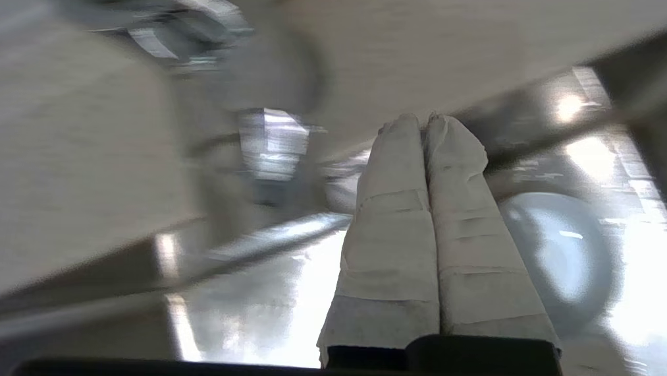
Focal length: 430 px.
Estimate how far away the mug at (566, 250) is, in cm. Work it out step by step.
Actual size ≈ 11.4 cm
Opposite edges: (539, 192), (596, 316)
Size in pixels = √((596 − 539)² + (316 − 192)²) = 136 px
Depth = focal length × actual size / size in pixels = 430 × 11.4 / 136 = 36.0 cm
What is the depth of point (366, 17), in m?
0.222
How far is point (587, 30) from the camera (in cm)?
20.3
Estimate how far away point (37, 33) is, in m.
0.210
